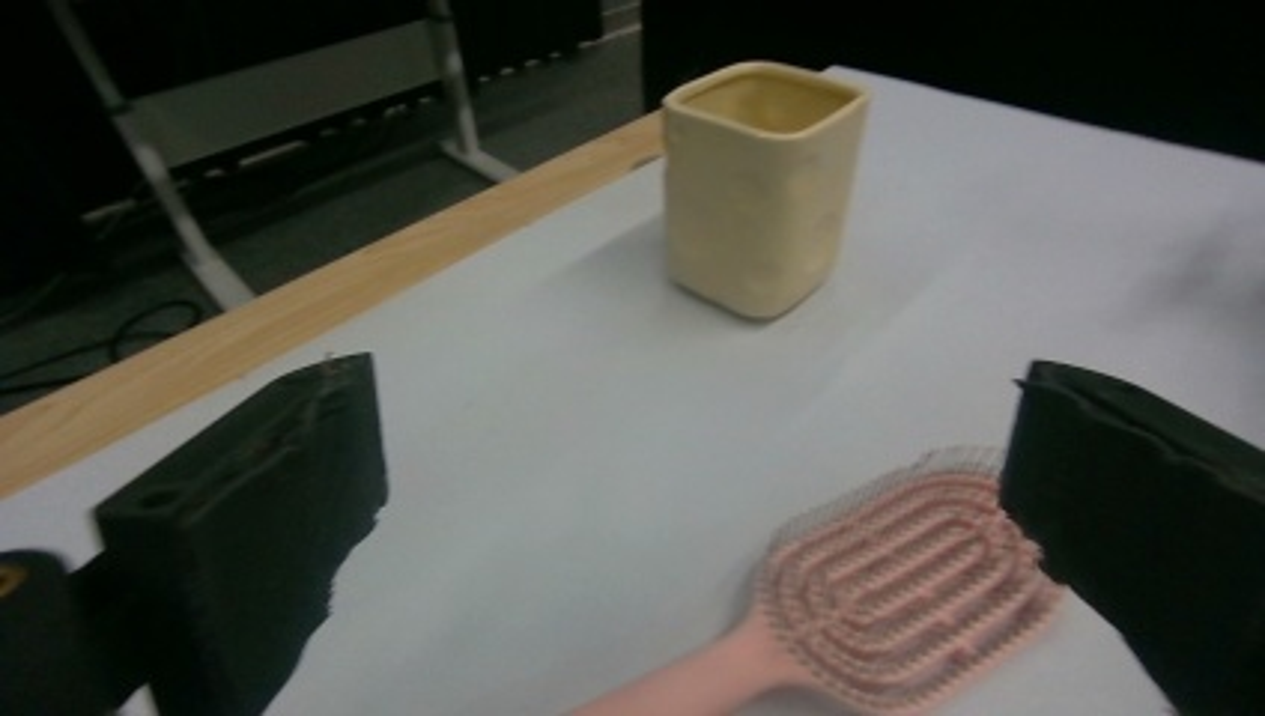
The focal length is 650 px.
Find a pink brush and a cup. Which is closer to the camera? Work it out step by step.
Pink brush: at (902, 589), depth ≈ 22.8 cm
Cup: at (750, 237), depth ≈ 32.2 cm
Depths: 22.8 < 32.2
Closer: pink brush
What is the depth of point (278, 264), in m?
1.556
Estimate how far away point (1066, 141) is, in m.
0.510
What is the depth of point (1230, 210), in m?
0.427
